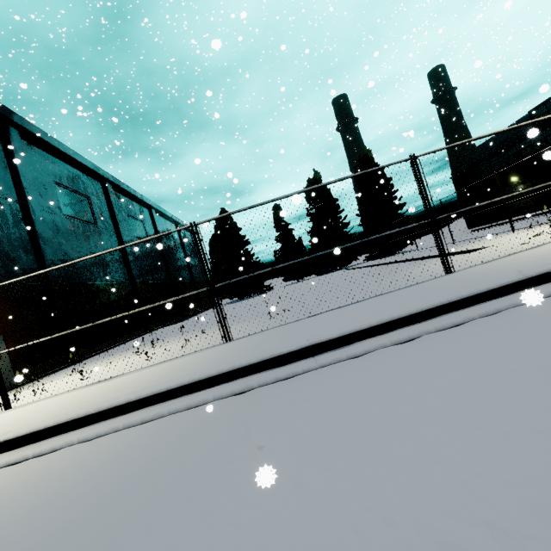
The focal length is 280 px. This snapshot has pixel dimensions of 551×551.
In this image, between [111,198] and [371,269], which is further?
[111,198]

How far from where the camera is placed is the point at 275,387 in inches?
142

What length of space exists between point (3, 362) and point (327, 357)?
16582 mm

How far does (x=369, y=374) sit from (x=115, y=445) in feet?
10.4

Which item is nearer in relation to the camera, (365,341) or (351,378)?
(351,378)

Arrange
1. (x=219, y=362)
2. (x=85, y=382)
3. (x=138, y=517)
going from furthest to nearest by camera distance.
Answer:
(x=85, y=382) > (x=219, y=362) > (x=138, y=517)

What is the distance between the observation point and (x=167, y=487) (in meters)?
2.26

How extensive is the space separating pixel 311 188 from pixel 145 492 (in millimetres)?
6164

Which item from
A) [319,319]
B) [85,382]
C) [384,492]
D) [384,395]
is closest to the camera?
[384,492]

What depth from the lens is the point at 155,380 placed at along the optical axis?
16.3 feet

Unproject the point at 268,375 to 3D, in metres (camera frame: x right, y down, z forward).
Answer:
(-0.10, 1.43, 3.93)

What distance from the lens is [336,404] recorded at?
2736 millimetres

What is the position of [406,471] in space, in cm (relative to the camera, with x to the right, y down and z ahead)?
(81, 121, 170)

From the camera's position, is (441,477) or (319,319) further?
(319,319)

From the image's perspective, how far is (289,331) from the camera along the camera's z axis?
18.6 ft

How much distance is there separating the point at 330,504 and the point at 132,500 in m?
1.66

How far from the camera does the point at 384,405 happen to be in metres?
2.45

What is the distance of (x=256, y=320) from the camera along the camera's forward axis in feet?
29.7

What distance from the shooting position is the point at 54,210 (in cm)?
1925

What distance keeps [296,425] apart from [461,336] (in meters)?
2.39

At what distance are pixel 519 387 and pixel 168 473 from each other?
9.77 ft

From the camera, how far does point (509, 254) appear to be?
6.69 metres

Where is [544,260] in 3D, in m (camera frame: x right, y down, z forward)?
(4.91, -0.27, 5.02)
